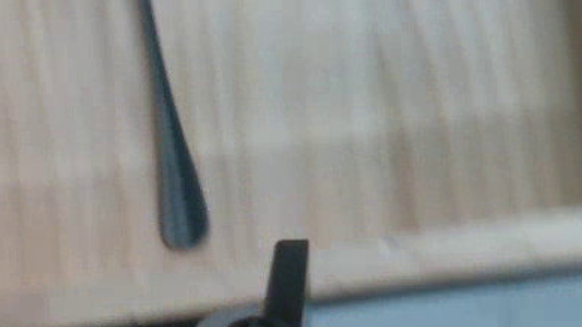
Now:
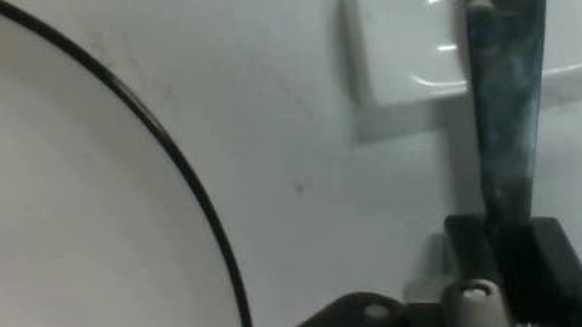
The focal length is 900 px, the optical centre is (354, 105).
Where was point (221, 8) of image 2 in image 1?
out of view
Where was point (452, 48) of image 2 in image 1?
out of view
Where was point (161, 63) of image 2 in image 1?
out of view
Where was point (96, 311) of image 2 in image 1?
out of view
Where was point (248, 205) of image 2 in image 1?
out of view
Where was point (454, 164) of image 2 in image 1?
out of view
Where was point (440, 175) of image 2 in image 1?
out of view
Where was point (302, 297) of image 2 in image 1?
out of view
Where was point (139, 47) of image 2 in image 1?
out of view
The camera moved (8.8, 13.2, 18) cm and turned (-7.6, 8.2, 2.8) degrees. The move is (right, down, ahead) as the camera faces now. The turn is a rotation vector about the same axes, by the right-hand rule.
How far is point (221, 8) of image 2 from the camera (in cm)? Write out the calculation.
Same point in image 1: out of view, so can't triangulate
Estimated depth ≈ 20.2 cm
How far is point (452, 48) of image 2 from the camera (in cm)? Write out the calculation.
Same point in image 1: out of view, so can't triangulate
Estimated depth ≈ 18.8 cm
